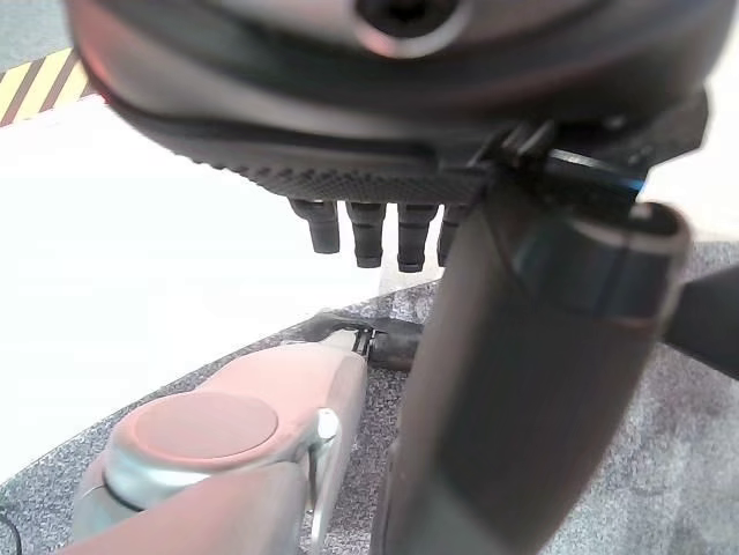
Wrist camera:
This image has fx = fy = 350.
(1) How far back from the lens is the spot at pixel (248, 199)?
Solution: about 514 millimeters
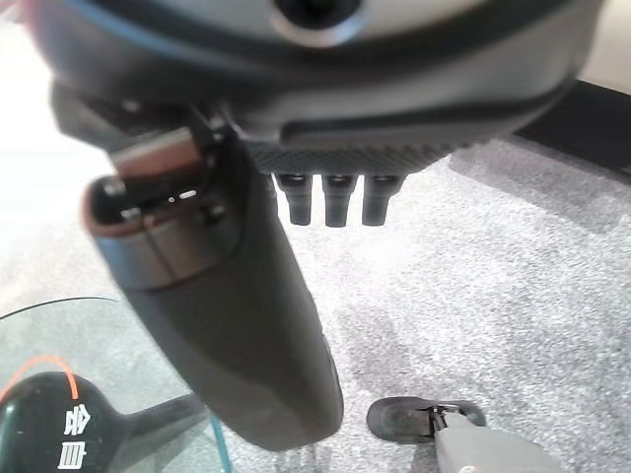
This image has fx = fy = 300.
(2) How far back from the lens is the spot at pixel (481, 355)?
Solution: about 531 millimeters
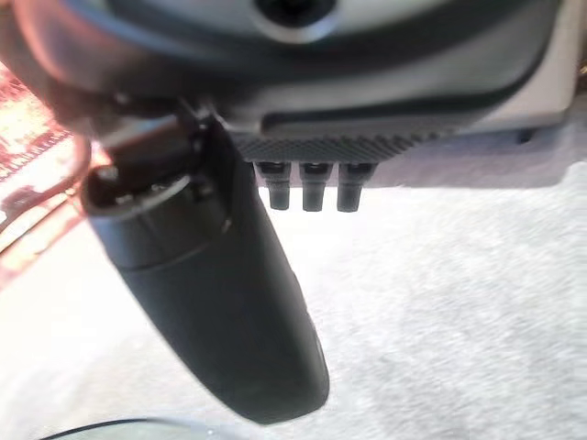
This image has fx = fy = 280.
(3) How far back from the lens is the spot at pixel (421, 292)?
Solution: about 479 millimeters
